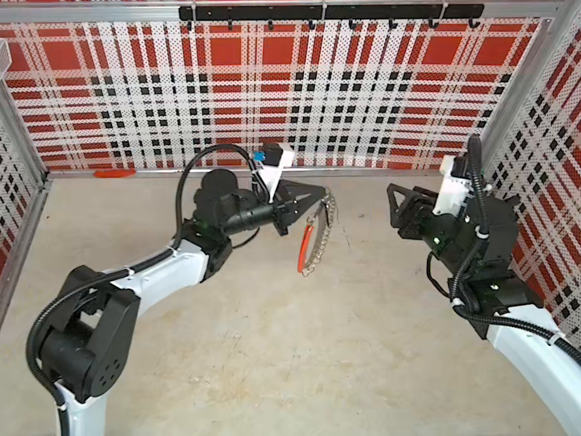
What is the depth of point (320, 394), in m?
0.864
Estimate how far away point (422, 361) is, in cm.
90.3
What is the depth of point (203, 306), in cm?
98.5
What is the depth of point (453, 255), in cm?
64.8
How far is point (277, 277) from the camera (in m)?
1.034
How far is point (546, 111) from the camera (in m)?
0.997
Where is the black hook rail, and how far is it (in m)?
(351, 12), 0.904 m
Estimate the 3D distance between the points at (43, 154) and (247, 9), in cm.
68.8
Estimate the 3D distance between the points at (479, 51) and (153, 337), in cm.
94.3
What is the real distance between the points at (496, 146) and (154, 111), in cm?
86.9
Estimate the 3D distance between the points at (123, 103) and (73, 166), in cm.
27.4
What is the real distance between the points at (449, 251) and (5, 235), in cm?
100.0
